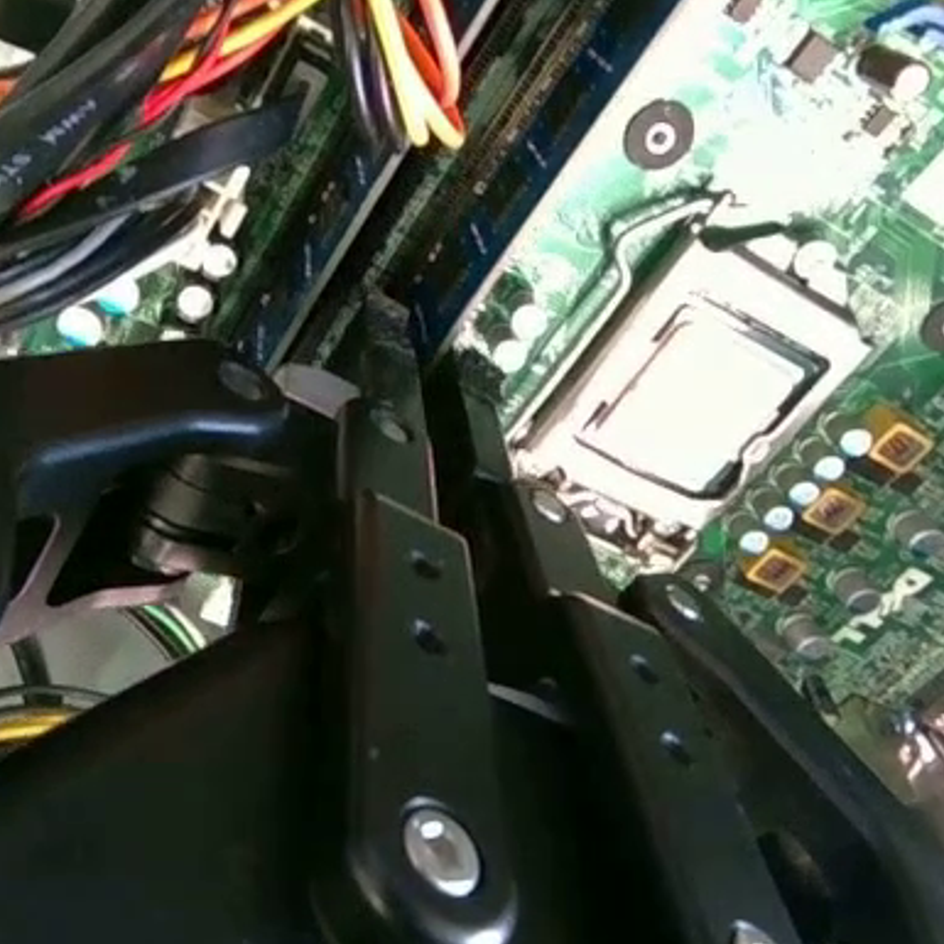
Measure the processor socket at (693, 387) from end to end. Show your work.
Actual size ≈ 5.5 cm
Endpoints: (597, 494), (791, 280)
Size in pixels = √((791 − 597)² + (494 − 280)²) = 289 px
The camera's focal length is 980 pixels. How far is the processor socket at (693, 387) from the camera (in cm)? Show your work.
Distance = focal length × actual size ÷ size in pixels = 980 × 5.5 ÷ 289 = 18.7 cm
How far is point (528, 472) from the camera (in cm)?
19.6
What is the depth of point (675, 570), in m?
0.21
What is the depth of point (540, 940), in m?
0.07
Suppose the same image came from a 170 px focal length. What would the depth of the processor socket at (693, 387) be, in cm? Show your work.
Distance = focal length × actual size ÷ size in pixels = 170 × 5.5 ÷ 289 = 3.2 cm
